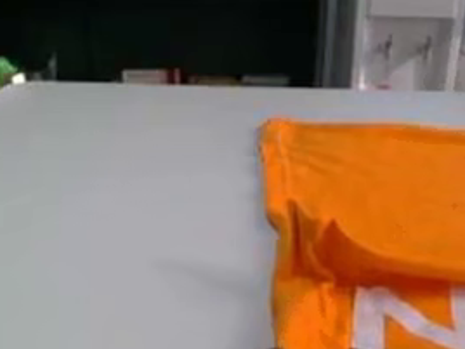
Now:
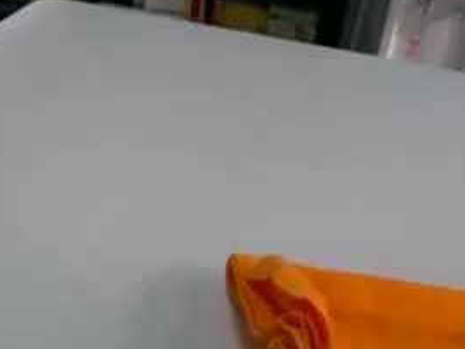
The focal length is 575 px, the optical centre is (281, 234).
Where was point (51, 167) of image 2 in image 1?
[18, 211]
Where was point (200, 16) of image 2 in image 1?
hidden
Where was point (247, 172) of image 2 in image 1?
[205, 193]
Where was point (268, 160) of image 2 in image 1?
[226, 181]
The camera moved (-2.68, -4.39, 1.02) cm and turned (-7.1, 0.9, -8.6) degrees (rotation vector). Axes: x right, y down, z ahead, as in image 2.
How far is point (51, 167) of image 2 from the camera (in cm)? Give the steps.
Match in image 1: (18, 211)
Lens distortion: small
Without the rotation = (18, 211) rotated by (7.1, -0.9, 8.6) degrees = (14, 98)
Parallax in y = 98 - 167 = -69 px
Pixels from centre = 98 - 234 = -136 px
Depth = (focal length * move down - pixels from centre * move ahead) / parallax = (575 * (-4.39) - (-136) * 1.02) / (-69) = (-2524.25 - (-138.72)) / (-69) = -2385.53 / (-69) = 34.6 cm
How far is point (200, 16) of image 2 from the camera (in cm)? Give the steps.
Match in image 1: hidden, so can't triangulate
Depth by eye ≈ 171.9 cm
